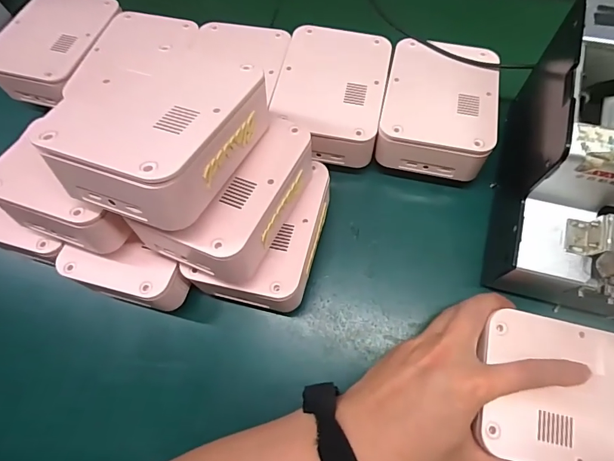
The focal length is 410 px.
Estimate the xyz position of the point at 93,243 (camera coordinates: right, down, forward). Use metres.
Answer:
(-0.155, 0.009, 0.304)

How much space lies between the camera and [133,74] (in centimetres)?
28.2

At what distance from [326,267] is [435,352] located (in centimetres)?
13.0

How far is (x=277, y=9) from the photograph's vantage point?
0.50m

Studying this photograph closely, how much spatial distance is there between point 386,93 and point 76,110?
24.4 cm

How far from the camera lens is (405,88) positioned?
14.33 inches

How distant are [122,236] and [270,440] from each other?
0.18 metres

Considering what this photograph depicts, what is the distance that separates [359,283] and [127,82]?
242 mm

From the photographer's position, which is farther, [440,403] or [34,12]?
[34,12]

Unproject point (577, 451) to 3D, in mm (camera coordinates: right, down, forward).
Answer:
(180, 146, 267)

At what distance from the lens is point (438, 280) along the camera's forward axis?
367mm

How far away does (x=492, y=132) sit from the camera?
1.099 feet

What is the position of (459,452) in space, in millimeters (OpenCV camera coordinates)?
(99, 144, 265)

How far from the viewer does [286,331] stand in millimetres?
376

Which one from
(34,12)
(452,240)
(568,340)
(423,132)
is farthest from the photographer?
(34,12)

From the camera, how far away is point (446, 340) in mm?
281

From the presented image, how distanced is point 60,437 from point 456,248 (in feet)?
3.23

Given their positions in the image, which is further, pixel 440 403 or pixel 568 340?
pixel 568 340

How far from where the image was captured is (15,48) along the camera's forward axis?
410mm

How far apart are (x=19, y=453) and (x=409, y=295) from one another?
3.176ft

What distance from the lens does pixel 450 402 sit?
257 mm

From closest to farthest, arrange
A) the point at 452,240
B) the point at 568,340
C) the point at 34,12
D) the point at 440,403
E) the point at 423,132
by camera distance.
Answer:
the point at 440,403 → the point at 568,340 → the point at 423,132 → the point at 452,240 → the point at 34,12
